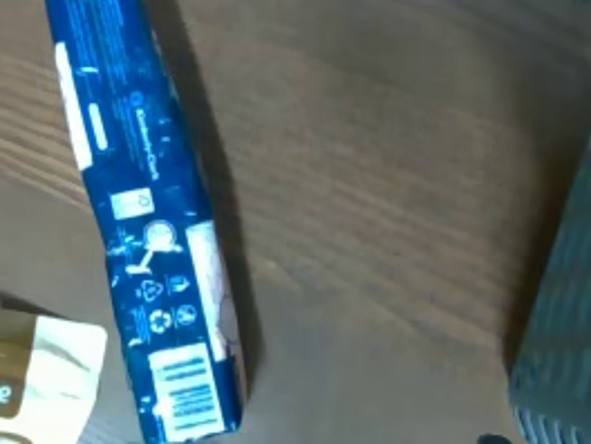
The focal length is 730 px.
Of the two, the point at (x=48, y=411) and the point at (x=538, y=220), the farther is the point at (x=538, y=220).
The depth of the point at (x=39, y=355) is 41.8 cm.
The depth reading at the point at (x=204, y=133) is 46.9 cm.
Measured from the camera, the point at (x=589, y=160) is 44.0 cm away.
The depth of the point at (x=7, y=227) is 44.7 cm.
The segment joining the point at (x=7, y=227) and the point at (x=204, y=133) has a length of 14.2 cm.
